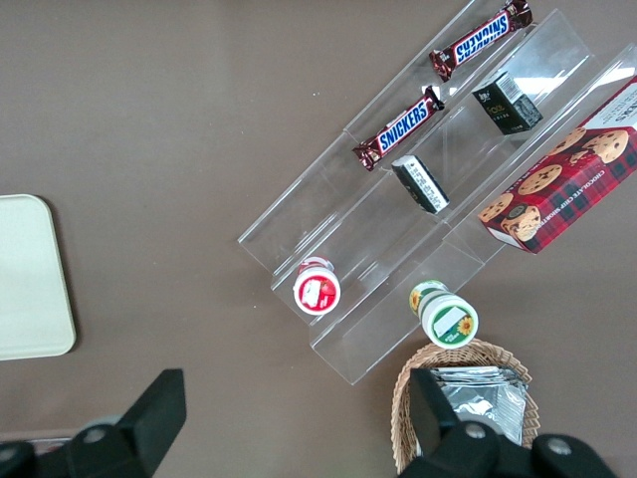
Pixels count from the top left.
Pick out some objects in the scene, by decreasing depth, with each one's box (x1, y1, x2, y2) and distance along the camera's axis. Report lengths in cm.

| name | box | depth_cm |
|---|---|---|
| wicker basket | [391, 339, 540, 473] | 61.7 |
| clear plastic tray | [240, 11, 613, 383] | 60.9 |
| clear plastic tray | [239, 0, 533, 273] | 60.1 |
| silver foil package | [431, 366, 528, 445] | 57.9 |
| brown candy bar | [353, 87, 444, 171] | 50.2 |
| small black box | [472, 72, 542, 134] | 44.7 |
| small black box | [392, 155, 449, 214] | 43.4 |
| white red-lidded jar | [293, 257, 340, 316] | 41.4 |

